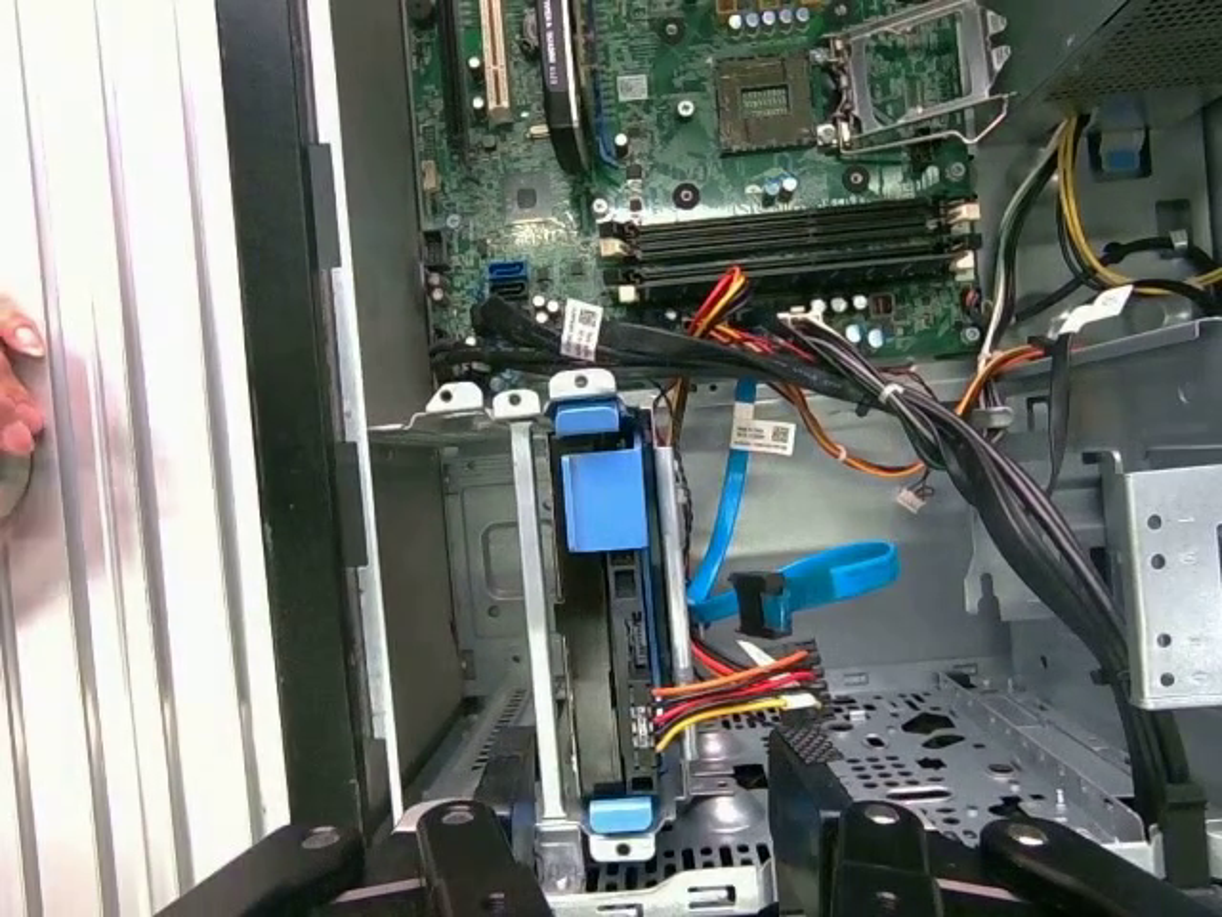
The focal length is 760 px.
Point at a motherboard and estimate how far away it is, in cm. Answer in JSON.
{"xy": [617, 151], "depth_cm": 33.4}
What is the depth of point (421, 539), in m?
0.308
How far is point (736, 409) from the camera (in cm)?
29.5
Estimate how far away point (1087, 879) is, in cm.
9.5
